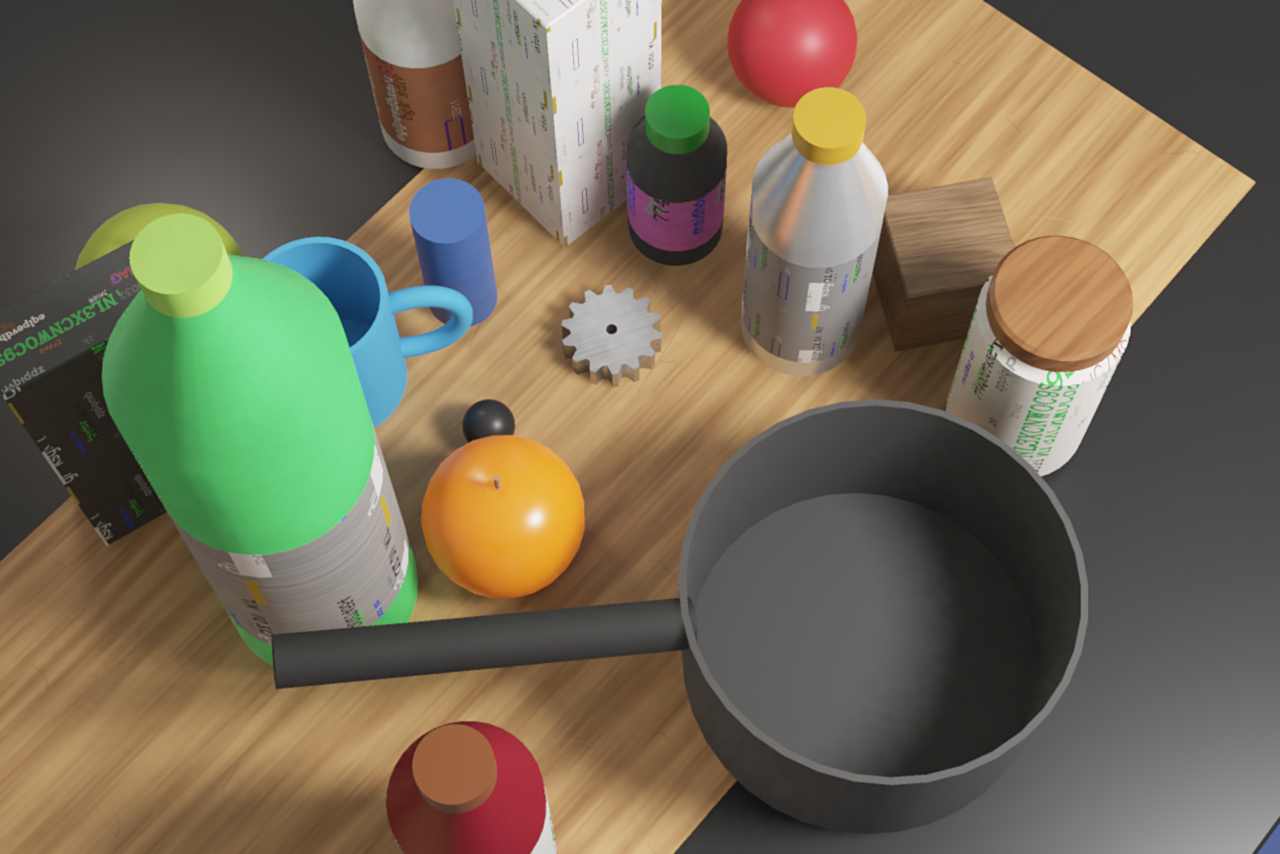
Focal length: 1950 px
So how far is the cube at (x=938, y=259) from the ball at (x=487, y=420)? Use a full sentence.
=> The distance of the cube at (x=938, y=259) from the ball at (x=487, y=420) is about 226 millimetres.
I'd like the distance from the camera to the pot at (x=822, y=617). Use a full sentence.
=> The scene depth at the pot at (x=822, y=617) is 902 millimetres.
From this vantage point, how far off is the ball at (x=487, y=420)? Use a full sentence.
=> The ball at (x=487, y=420) is at a depth of 922 millimetres.
quick q: the cube at (x=938, y=259) under 700 millimetres from the cam?
=> No.
If you measured from the camera, how much farther would pixel (x=623, y=249) be than pixel (x=359, y=671)? Use a full sentence.
=> In this image, pixel (x=623, y=249) is behind pixel (x=359, y=671) by roughly 212 millimetres.
